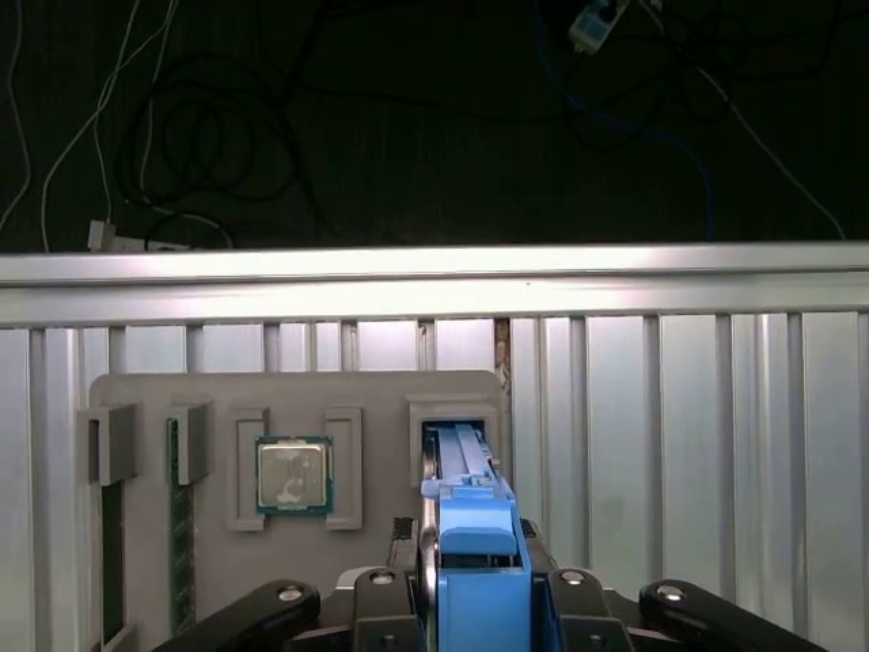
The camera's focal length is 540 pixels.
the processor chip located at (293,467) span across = 35 millimetres
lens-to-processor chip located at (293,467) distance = 256 millimetres
